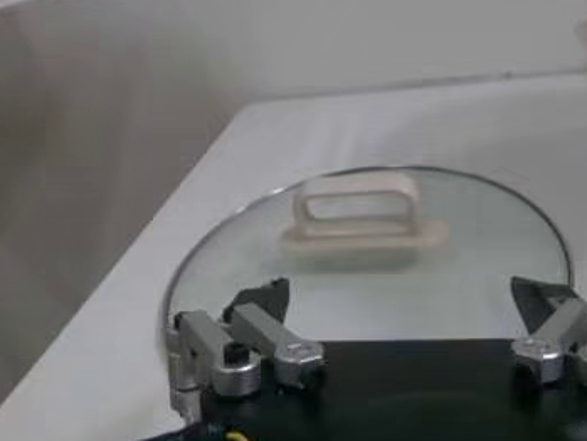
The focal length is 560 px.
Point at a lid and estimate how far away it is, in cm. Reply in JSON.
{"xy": [419, 285], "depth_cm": 37.7}
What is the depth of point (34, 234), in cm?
92.4
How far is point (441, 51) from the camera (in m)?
0.719
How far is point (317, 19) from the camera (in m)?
0.717
